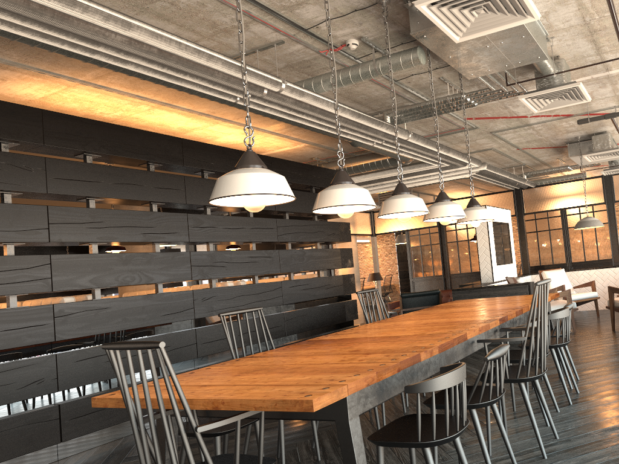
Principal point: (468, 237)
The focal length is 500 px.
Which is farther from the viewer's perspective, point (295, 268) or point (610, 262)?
point (610, 262)

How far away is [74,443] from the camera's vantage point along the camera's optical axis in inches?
156

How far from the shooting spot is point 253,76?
373 centimetres

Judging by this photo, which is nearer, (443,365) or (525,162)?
(443,365)

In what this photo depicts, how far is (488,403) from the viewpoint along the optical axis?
101 inches

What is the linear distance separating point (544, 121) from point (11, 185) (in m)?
5.83

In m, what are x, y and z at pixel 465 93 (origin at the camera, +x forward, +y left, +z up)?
(5.17, 0.04, 1.47)

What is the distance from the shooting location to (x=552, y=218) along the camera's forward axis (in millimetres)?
12094

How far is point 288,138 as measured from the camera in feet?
22.1

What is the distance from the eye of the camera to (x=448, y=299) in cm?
1066

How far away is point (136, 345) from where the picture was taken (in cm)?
172

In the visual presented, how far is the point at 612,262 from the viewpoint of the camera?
11536 millimetres

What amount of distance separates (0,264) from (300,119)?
8.29 ft

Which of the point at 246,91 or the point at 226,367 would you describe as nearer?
the point at 246,91

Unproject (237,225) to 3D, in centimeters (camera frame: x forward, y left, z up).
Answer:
(563, 259, 13)

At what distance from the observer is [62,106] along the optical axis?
4.88 m

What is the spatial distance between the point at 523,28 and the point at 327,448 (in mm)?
3319

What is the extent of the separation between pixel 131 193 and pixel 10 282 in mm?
1190

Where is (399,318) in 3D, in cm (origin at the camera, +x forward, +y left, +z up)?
(410, 57, -67)

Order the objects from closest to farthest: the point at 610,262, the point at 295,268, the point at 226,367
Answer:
the point at 226,367, the point at 295,268, the point at 610,262

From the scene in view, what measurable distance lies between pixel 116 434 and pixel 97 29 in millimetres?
3290

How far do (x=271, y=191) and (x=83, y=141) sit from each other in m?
3.26

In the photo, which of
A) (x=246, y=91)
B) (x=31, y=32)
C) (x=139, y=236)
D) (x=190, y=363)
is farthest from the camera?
(x=190, y=363)
